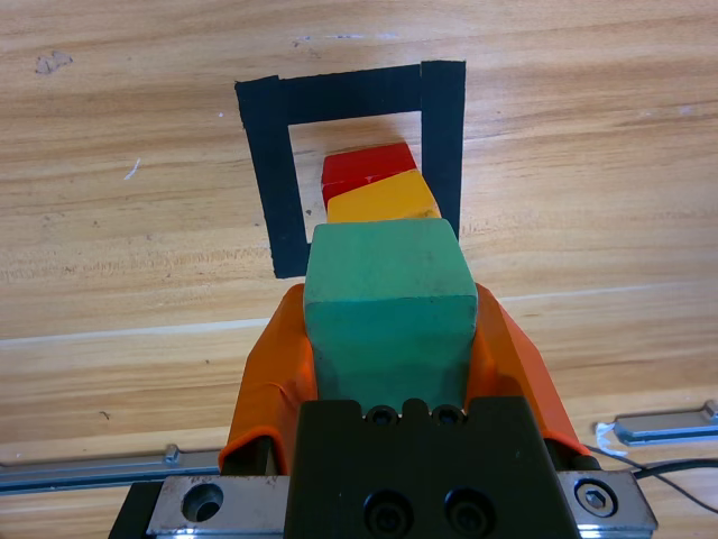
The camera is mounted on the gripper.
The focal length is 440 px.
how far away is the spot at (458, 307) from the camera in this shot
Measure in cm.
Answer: 10.8 cm.
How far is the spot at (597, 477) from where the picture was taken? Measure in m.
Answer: It's roughly 0.075 m from the lens.
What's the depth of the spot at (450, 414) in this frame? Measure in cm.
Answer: I'd estimate 8.0 cm.
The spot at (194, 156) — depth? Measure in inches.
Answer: The camera is 8.3 in from the spot at (194, 156).
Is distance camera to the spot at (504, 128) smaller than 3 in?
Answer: no
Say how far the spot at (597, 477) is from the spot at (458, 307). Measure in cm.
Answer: approx 4.6 cm
